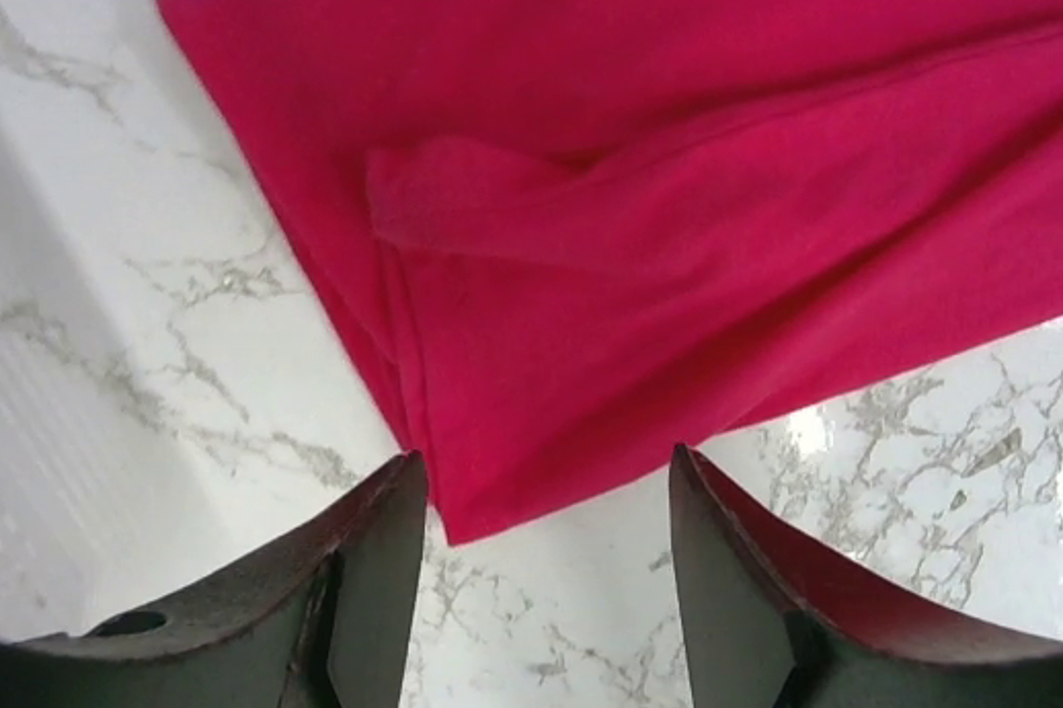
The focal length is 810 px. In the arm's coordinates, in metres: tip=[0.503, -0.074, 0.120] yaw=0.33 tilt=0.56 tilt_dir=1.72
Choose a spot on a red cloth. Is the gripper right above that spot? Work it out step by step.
Red cloth: pixel (643, 163)
Going straight down, the gripper lands at: (510, 321)
Error right in the picture ≈ 0.037 m
Error up in the picture ≈ 0.046 m
Picture right, in the arm's axes = (cos(yaw), sin(yaw)) = (cos(0.33), sin(0.33)) = (0.946, 0.324)
Picture up, in the arm's axes = (-sin(yaw), cos(yaw)) = (-0.324, 0.946)
Move = error right × picture right + error up × picture up = 0.037 × (0.946, 0.324) + 0.046 × (-0.324, 0.946) = (0.020, 0.056) m
New position = tip + move = (0.503, -0.074) + (0.020, 0.056) = (0.523, -0.018) m
Length of the move = √(0.020² + 0.056²) = 0.059 m
Lined up (within 0.02 m)? 0.059 ≥ 0.02, so no
